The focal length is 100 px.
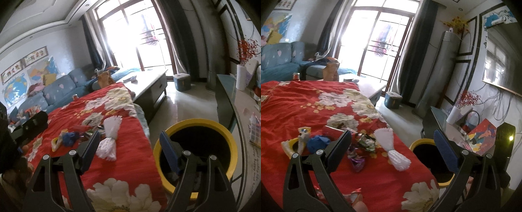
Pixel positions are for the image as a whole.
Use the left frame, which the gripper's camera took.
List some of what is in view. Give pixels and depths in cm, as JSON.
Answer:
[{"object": "yellow bin", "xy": [192, 130], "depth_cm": 30.6}]

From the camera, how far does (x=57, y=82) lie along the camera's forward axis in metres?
2.173

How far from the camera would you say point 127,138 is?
25.9cm

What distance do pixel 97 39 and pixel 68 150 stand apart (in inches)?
115.30

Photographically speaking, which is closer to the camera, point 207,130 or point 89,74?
point 207,130

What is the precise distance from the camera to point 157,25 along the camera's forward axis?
1.577 meters

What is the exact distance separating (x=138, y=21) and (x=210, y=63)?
6.012 ft

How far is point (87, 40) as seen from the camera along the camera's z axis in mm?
2241

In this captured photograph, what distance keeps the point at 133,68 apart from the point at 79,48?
7.389ft

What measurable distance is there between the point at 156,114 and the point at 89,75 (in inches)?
96.86

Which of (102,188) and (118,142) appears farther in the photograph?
(118,142)

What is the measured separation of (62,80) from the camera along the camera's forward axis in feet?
7.424

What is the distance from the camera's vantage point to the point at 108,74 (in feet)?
3.650

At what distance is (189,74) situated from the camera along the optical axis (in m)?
1.527

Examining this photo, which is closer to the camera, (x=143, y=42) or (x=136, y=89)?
(x=136, y=89)

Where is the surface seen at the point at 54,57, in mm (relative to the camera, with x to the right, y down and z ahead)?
(-2319, -1527, 2122)

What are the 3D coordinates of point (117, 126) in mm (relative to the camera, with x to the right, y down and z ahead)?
(-35, 54, 276)

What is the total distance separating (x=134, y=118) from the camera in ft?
1.095
